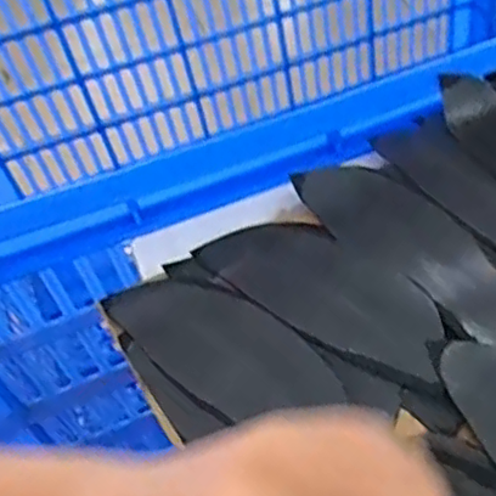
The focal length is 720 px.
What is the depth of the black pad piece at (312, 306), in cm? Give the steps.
Edge pixels: (201, 247), (438, 379)
Real size ≈ 12.4 cm
Size in the image = √((438 - 201)² + (379 - 247)²) = 271 px
Distance from the camera = focal length × real size / size in the image = 720 × 12.4 / 271 = 32.9 cm
